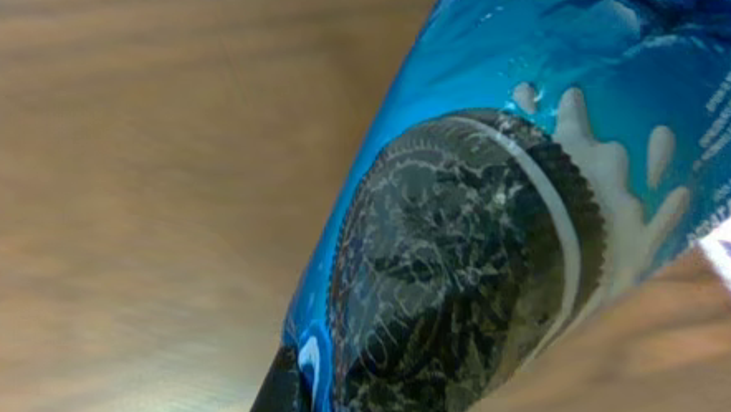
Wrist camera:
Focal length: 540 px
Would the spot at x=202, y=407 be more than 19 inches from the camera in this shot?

No

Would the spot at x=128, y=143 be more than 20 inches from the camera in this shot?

No

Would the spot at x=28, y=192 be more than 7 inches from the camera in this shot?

Yes

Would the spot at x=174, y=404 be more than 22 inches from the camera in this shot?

No

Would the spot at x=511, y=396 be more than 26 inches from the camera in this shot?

No

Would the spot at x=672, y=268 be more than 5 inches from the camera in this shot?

Yes

